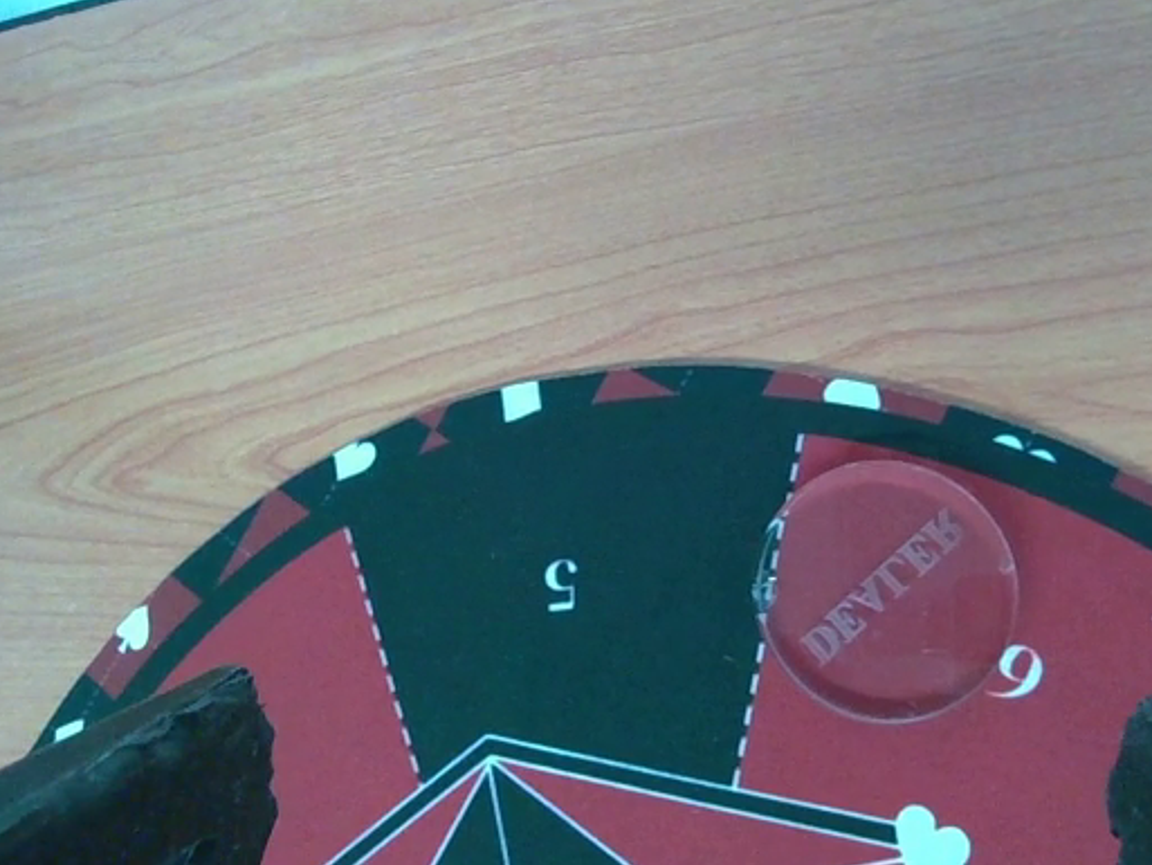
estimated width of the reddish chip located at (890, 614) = 5.7 centimeters
